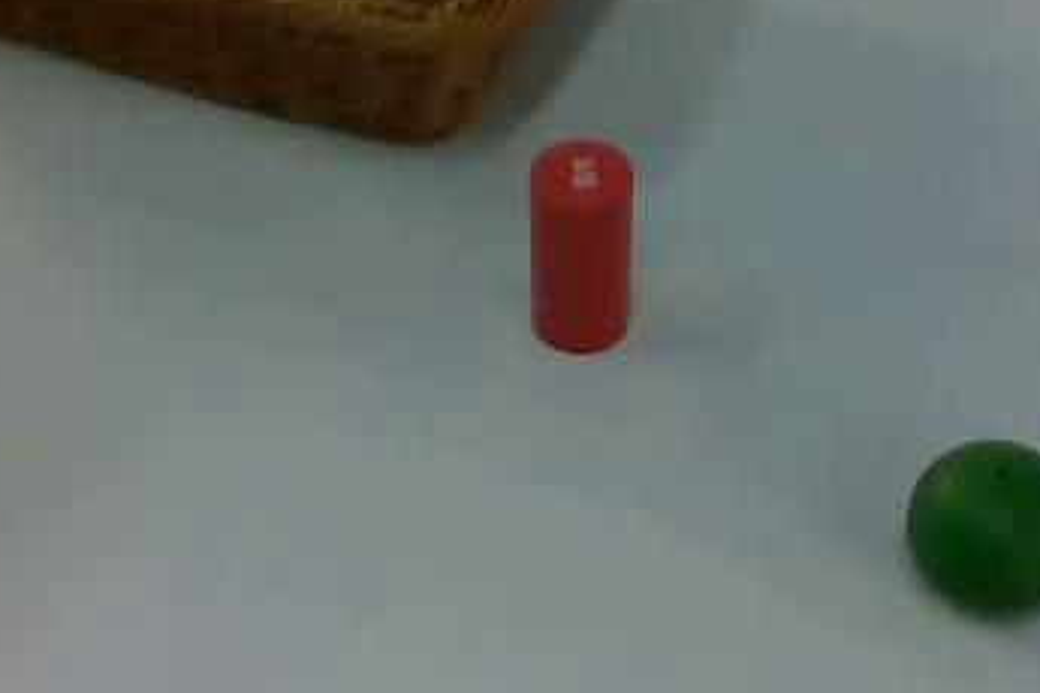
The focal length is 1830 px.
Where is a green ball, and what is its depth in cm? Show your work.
Pixel: (996, 522)
Edges: (997, 441), (997, 619)
Span in pixels = 619 − 441 = 178 px
Actual span ≈ 4.5 cm
Depth = focal length × actual span ÷ span in pixels = 1830 × 4.5 ÷ 178 = 46.3 cm
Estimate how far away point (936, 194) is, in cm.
58.5
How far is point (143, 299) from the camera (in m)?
0.559
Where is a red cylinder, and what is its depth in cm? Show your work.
Pixel: (580, 176)
Edges: (532, 248), (631, 248)
Span in pixels = 631 − 532 = 99 px
Actual span ≈ 2.8 cm
Depth = focal length × actual span ÷ span in pixels = 1830 × 2.8 ÷ 99 = 51.8 cm
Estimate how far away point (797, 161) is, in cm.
59.7
